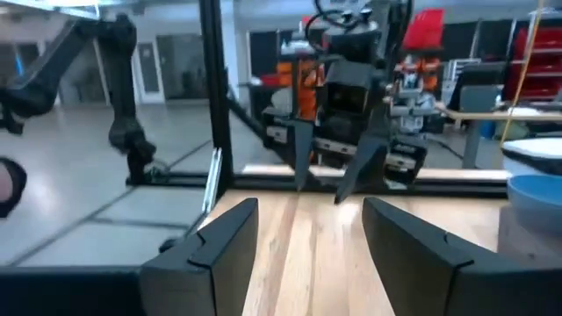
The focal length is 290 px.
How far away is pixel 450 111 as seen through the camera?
2.084 m

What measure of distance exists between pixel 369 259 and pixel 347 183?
0.246m

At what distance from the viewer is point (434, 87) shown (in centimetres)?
206.1

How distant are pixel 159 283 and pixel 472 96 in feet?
7.924

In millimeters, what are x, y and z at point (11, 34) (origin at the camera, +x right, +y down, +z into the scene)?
(-2936, -1353, 3051)

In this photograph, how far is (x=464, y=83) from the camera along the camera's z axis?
1977 millimetres

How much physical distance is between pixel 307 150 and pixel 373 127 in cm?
7.7

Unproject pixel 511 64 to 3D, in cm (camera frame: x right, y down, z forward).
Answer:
(329.2, -136.6, 403.3)

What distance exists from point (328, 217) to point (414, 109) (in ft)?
5.932

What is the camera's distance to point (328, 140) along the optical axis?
0.327m

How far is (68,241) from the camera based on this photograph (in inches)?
76.14

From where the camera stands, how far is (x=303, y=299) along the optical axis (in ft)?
1.241

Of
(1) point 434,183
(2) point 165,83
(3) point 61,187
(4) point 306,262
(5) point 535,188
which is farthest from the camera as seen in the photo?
(2) point 165,83

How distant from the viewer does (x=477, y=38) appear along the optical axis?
414.9 centimetres

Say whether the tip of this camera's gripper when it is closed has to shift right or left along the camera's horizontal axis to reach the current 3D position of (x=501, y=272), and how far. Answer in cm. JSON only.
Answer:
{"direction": "right", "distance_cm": 2.8}

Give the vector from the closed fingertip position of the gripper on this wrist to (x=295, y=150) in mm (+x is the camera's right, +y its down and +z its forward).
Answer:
(4, -28, 205)

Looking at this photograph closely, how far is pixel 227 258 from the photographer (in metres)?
0.068

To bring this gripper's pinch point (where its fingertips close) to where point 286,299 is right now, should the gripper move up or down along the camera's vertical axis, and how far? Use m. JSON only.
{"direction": "down", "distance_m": 0.170}

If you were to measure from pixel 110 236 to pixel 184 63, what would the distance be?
3.841m

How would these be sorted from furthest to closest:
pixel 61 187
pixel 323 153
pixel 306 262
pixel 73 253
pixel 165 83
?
pixel 165 83, pixel 61 187, pixel 73 253, pixel 306 262, pixel 323 153

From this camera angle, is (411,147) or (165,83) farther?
(165,83)

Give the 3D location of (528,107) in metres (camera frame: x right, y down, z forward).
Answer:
(1.820, -0.385, 2.078)

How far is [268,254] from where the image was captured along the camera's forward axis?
18.52 inches

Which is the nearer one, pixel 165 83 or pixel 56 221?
pixel 56 221

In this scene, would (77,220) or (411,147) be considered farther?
(77,220)

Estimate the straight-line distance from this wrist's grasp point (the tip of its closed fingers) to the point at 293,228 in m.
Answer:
0.449

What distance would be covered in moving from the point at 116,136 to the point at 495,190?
2.955 ft
